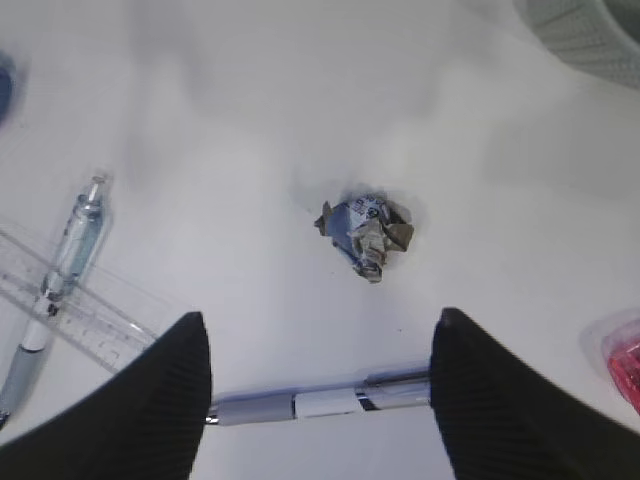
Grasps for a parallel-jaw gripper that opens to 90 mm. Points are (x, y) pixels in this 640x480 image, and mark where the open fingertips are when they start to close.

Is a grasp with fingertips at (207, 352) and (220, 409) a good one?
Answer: No

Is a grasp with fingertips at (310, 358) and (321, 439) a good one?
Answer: Yes

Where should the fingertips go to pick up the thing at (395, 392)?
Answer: [[309, 367], [321, 430]]

